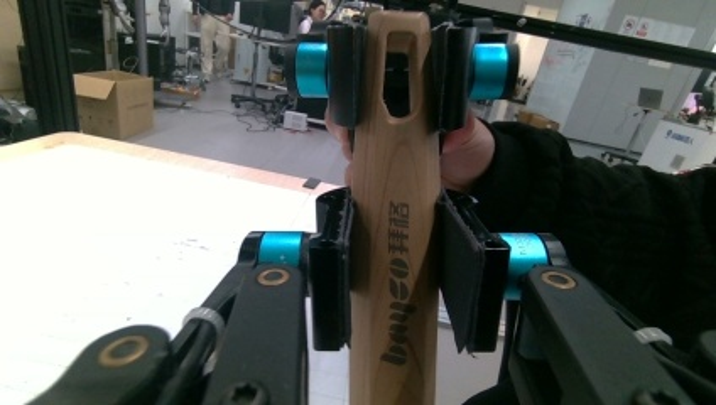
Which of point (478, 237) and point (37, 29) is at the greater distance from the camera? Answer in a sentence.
Seen from the camera, of point (478, 237) and point (37, 29) the further one is point (37, 29).
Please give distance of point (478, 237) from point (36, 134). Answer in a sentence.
Measured in 3D, the distance from point (478, 237) to point (36, 134) is 253.3cm.
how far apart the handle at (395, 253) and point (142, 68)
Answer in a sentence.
The real-world distance between the handle at (395, 253) and point (142, 68) is approximately 369.3cm.
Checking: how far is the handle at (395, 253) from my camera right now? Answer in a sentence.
Looking through the camera, the handle at (395, 253) is about 8.2cm away.
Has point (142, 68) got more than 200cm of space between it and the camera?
yes
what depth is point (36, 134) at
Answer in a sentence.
The camera is separated from point (36, 134) by 190.4cm.
